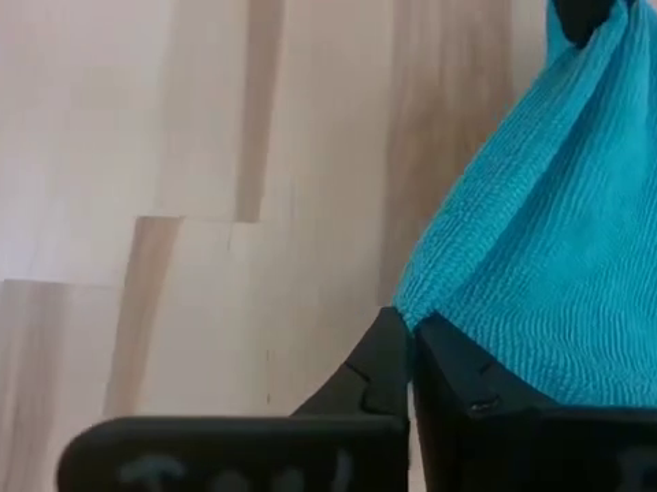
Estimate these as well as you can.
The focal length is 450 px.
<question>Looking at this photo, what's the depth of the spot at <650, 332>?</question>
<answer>12.7 cm</answer>
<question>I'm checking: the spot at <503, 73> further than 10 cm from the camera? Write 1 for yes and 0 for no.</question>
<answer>1</answer>
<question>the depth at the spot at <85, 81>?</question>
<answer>17.8 cm</answer>
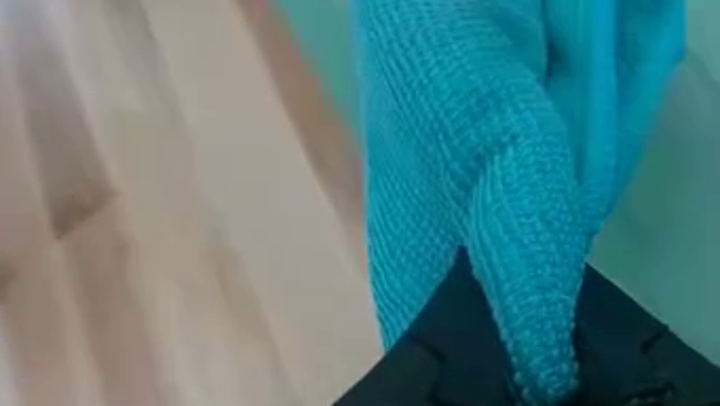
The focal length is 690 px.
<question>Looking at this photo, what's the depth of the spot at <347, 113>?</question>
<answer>26.8 cm</answer>
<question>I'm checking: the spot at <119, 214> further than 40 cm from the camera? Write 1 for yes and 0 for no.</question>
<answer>0</answer>
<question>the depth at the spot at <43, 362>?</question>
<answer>32.4 cm</answer>
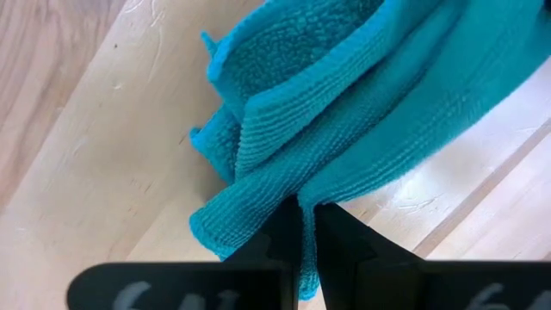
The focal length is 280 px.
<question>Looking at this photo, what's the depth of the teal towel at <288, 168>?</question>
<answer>9.2 cm</answer>
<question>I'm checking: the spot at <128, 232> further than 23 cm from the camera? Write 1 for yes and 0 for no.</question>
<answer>0</answer>
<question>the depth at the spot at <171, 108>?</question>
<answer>9.8 cm</answer>
